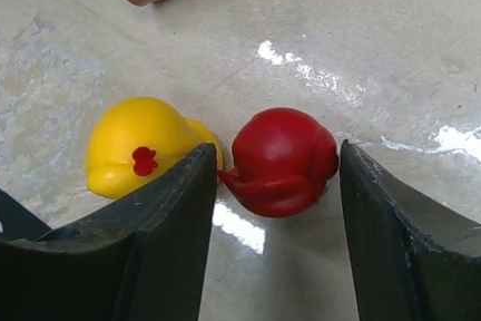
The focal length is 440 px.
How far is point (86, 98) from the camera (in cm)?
21.4
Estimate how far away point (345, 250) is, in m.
0.166
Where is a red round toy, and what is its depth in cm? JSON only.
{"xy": [283, 159], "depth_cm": 12.9}
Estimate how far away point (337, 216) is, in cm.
17.0
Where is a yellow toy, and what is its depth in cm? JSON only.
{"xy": [144, 145], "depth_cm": 14.1}
